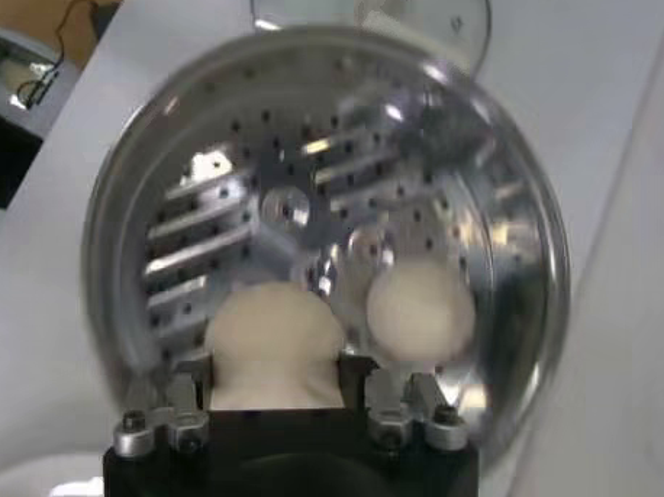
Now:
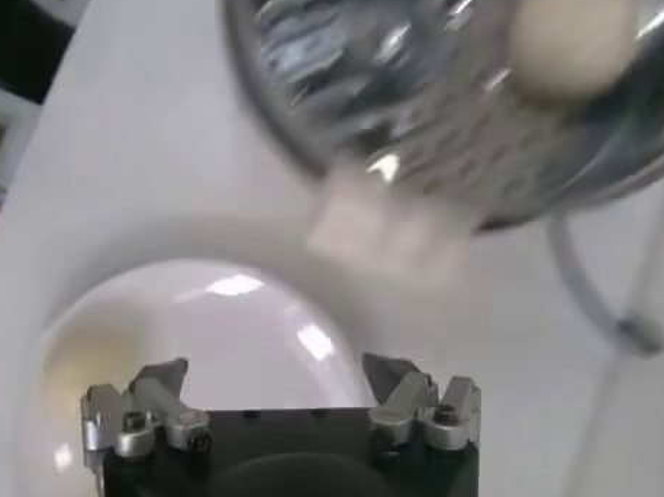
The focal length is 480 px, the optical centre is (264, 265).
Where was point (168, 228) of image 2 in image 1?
[77, 411]
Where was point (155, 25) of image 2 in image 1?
[80, 217]
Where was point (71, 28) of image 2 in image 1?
[39, 140]
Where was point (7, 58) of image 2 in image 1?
out of view
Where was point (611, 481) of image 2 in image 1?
out of view
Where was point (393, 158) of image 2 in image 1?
hidden
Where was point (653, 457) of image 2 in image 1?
out of view
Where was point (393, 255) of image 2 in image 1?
out of view
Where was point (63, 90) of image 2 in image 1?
out of view
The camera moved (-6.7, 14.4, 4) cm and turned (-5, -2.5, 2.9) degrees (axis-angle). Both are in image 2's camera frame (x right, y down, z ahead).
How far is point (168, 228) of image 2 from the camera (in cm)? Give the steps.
In image 1: (77, 411)
Lens distortion: small
Corrected for the turn = (77, 411) rotated by (5, 2.5, -2.9) degrees = (111, 373)
Shift in y = 373 - 228 = 145 px
Pixels from centre = 373 - 265 = 108 px
Depth = (focal length × move down - pixels from centre × move ahead) / shift = (480 × 14.4 - 108 × 4) / 145 = (6912 - 432) / 145 = 6480 / 145 = 44.7 cm
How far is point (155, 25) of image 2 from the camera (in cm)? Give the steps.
In image 1: (80, 217)
Lens distortion: small
Corrected for the turn = (80, 217) rotated by (5, 2.5, -2.9) degrees = (98, 184)
Shift in y = 184 - 25 = 159 px
Pixels from centre = 184 - 265 = -81 px
Depth = (focal length × move down - pixels from centre × move ahead) / shift = (480 × 14.4 - (-81) × 4) / 159 = (6912 - (-324)) / 159 = 7236 / 159 = 45.5 cm
